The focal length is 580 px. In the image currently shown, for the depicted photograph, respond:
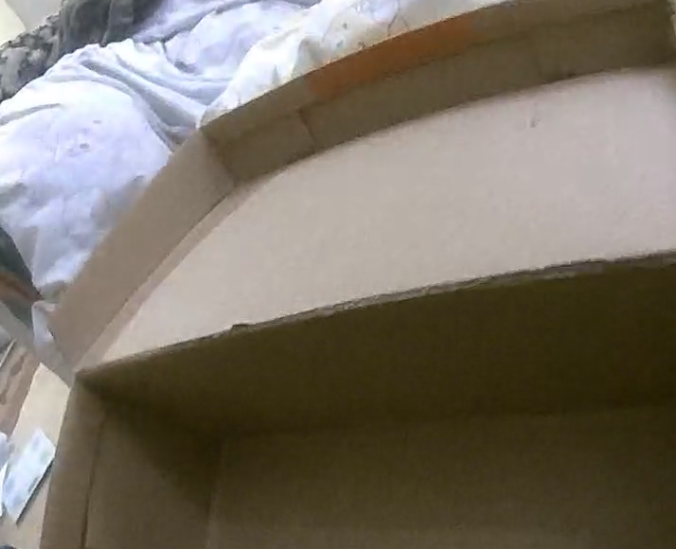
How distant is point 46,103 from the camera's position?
55.1 cm

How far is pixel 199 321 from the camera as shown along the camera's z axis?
224mm

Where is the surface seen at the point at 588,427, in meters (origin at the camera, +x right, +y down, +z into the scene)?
(0.099, 0.059, 0.210)

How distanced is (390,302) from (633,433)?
0.115 metres

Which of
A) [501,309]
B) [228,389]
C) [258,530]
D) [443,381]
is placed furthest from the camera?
[258,530]

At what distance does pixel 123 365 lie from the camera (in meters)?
0.242

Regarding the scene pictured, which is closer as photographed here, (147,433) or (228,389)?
(228,389)

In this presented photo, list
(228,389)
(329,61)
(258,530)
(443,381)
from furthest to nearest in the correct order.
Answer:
1. (329,61)
2. (258,530)
3. (228,389)
4. (443,381)

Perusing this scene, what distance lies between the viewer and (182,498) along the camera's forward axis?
0.972 ft

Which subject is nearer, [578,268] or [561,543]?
[578,268]

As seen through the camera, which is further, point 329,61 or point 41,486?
point 41,486

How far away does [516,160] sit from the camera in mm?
205

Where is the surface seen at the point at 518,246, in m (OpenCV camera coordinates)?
(0.049, -0.009, 0.154)

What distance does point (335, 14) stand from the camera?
36.2 centimetres

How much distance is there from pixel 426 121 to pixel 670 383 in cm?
18.3

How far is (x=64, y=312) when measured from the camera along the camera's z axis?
0.904ft

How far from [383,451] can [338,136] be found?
18.4 centimetres

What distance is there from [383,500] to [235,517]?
96 mm

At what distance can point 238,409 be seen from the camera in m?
0.271

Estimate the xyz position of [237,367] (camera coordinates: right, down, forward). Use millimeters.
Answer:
(-40, 35, 224)

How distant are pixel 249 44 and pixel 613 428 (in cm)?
69.4

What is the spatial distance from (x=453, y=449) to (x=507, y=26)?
0.210 metres

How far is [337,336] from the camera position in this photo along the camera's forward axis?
18.9 cm
